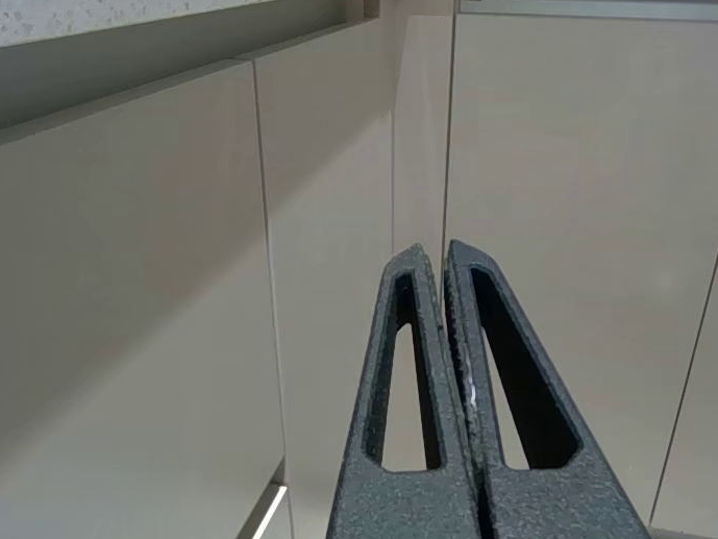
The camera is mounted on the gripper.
- Is the camera closer to the closed cabinet doors @ 596,263 than to the surface at 340,72?
a) Yes b) No
- b
- The surface at 198,30 — depth?
a) 39 cm b) 69 cm c) 22 cm
- a
- Tell me: the surface at 276,29 or the surface at 490,203, which is nearer the camera?
a) the surface at 490,203 b) the surface at 276,29
- b
